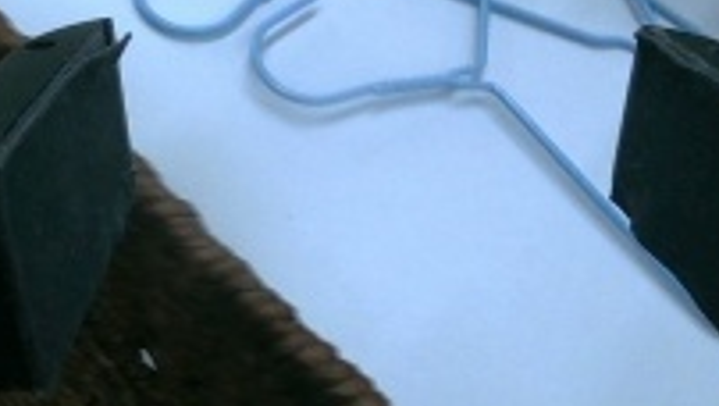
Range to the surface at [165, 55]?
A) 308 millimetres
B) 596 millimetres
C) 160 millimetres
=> A
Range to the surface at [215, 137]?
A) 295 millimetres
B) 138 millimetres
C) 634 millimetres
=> A
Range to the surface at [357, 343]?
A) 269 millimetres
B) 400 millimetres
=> A
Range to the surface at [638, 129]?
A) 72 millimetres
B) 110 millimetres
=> B
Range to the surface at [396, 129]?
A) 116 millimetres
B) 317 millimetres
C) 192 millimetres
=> B
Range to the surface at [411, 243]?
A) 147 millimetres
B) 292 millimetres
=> B
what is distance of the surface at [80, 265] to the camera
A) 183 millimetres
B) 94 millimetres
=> B
